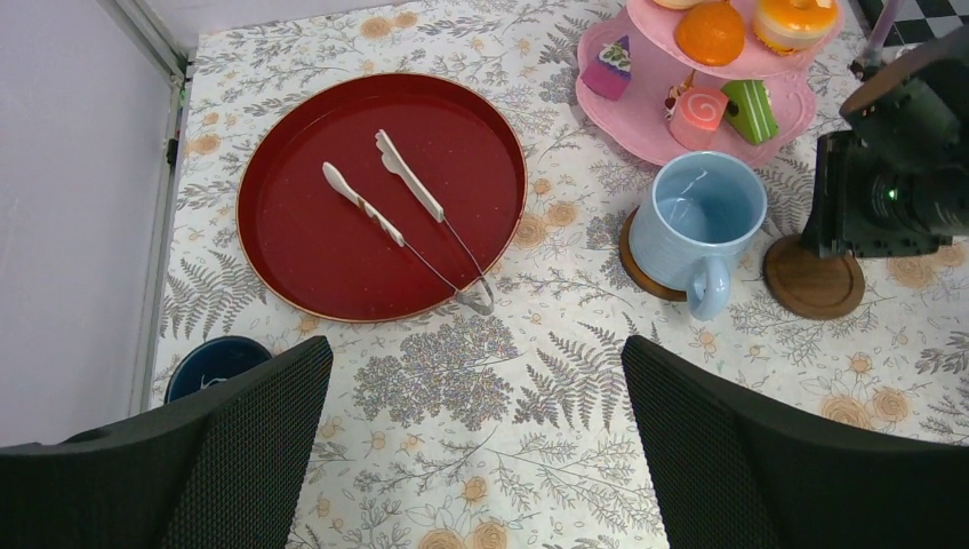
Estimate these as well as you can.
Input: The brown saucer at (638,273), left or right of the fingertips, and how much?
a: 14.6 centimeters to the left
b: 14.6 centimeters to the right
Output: b
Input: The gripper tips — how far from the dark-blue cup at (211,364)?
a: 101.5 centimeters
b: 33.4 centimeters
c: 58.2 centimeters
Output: b
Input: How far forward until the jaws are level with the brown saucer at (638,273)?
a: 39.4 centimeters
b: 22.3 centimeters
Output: b
